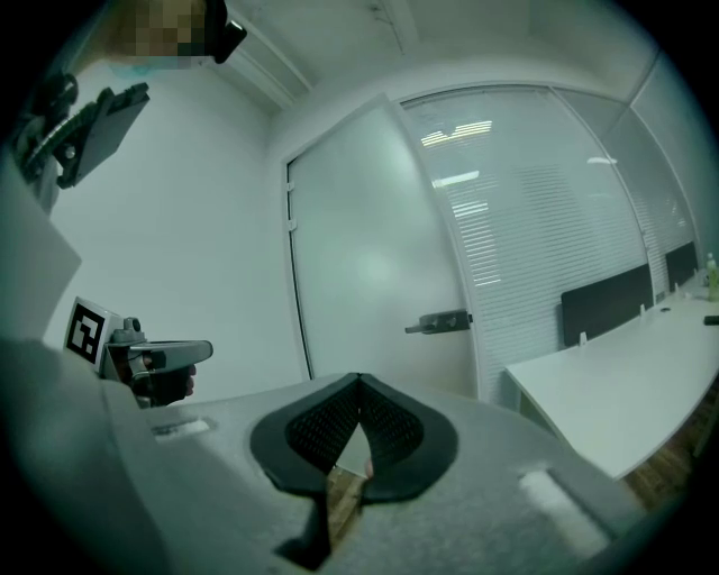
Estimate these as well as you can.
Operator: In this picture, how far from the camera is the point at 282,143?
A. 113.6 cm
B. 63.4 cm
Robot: A
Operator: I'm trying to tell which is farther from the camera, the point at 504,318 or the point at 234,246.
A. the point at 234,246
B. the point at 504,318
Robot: A
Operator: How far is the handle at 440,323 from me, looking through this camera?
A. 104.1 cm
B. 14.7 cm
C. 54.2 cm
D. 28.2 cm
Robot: C
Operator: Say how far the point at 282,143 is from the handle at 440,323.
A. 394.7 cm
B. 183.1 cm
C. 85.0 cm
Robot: B
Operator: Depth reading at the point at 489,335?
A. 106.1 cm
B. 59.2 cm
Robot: B
